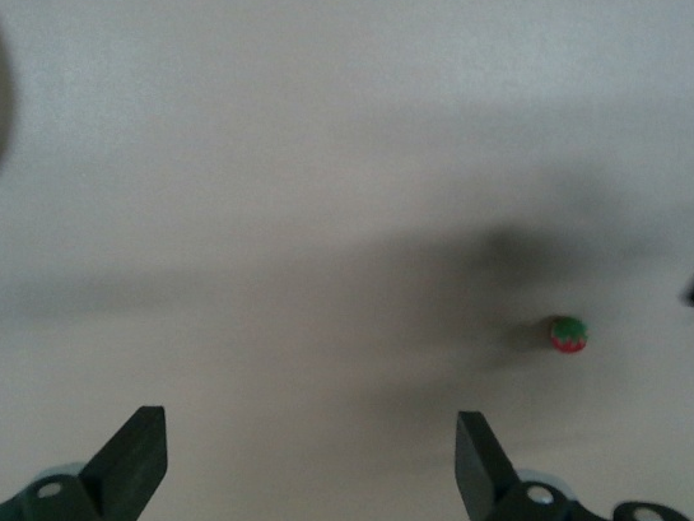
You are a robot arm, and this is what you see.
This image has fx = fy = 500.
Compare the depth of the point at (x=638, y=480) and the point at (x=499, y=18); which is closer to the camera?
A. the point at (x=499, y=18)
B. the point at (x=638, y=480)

A.

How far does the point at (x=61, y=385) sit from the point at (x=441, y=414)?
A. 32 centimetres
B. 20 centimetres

A.

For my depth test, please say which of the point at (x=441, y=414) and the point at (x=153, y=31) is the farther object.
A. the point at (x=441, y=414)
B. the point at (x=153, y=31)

A.

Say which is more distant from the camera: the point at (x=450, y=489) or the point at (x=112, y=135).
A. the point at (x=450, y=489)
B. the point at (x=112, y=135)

A.

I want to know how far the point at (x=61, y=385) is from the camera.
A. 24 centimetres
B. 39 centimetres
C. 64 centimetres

B.

